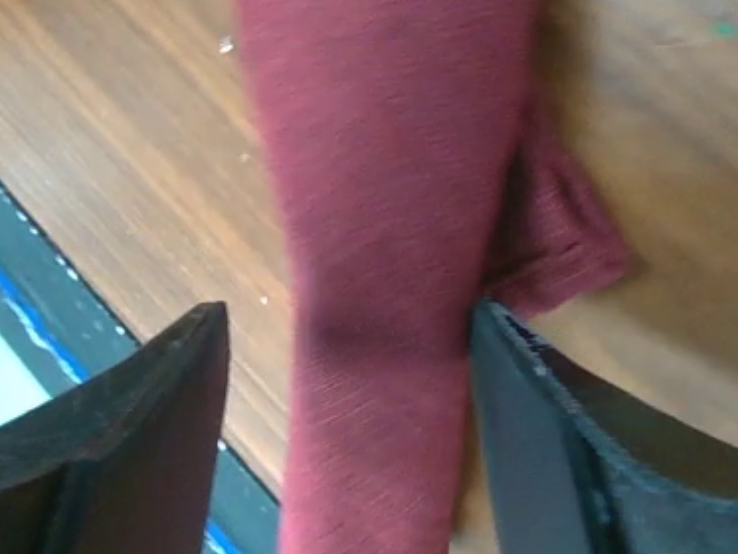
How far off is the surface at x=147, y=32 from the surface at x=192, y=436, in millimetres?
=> About 131 millimetres.
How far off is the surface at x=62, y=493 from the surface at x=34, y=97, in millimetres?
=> About 234 millimetres.
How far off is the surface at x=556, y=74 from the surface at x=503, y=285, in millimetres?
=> About 44 millimetres.
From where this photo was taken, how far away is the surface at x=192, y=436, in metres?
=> About 0.120 metres.
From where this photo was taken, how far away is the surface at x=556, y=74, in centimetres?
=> About 13.8 centimetres.
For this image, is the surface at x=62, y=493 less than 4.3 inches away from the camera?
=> Yes.
